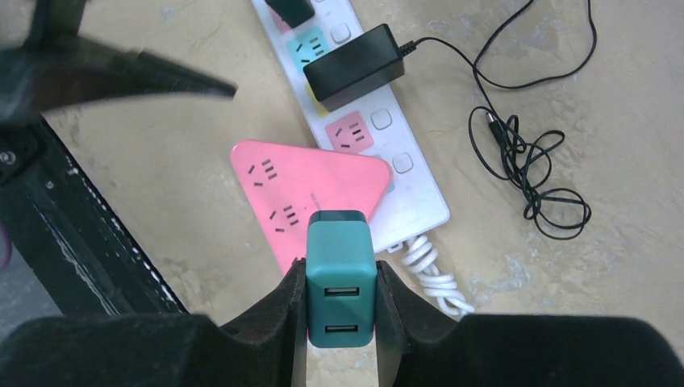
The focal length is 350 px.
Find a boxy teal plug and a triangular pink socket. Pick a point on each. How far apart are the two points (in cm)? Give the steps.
Boxy teal plug: pixel (341, 278), depth ≈ 10.8 cm
Triangular pink socket: pixel (310, 181), depth ≈ 28.1 cm
Offset in the image plane ≈ 4.7 cm
Depth offset = 28.1 - 10.8 = 17.3 cm
Total distance = √(offset in the image plane² + depth offset²) = √(4.7² + 17.3²) = 17.9 cm
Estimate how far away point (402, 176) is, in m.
0.300
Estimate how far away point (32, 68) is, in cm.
12.8
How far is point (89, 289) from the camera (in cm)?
37.1
